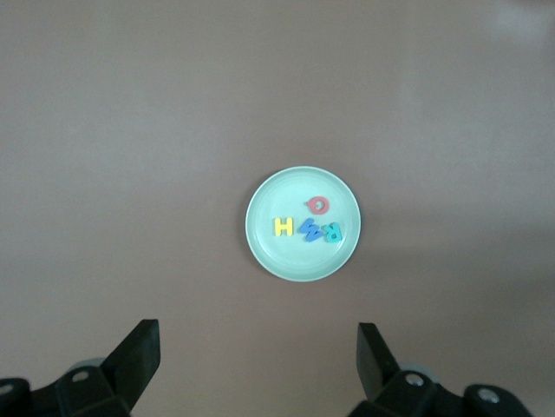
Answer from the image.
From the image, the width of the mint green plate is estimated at 20 cm.
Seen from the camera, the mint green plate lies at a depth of 60 cm.
